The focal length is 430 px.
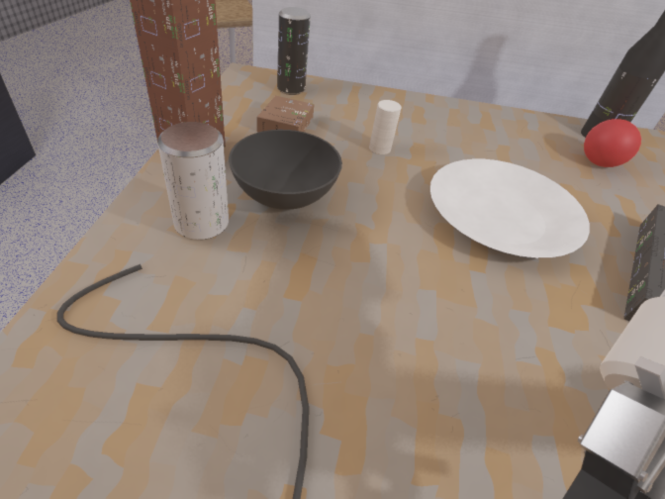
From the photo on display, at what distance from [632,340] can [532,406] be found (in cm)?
17.8

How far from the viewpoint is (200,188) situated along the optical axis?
0.444 meters

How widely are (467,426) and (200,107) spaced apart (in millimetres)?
483

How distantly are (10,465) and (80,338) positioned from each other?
0.115 metres

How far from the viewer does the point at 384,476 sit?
343 mm

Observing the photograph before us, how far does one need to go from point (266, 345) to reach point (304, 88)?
547 millimetres

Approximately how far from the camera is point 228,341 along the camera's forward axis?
40.7 cm

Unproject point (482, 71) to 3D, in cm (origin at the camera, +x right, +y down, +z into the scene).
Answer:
(32.8, -39.5, 98.1)

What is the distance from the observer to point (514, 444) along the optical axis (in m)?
0.376

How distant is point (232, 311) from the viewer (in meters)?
0.434

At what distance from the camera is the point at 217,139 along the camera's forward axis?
435mm

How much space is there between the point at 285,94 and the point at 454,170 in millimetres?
350

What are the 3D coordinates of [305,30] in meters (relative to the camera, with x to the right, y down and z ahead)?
(-0.048, -0.364, 0.711)

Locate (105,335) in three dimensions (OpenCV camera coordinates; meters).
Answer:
(-0.216, 0.081, 0.390)

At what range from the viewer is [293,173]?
60.4 centimetres

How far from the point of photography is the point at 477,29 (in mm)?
924

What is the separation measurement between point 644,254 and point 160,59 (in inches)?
24.54

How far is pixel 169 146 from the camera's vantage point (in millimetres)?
417
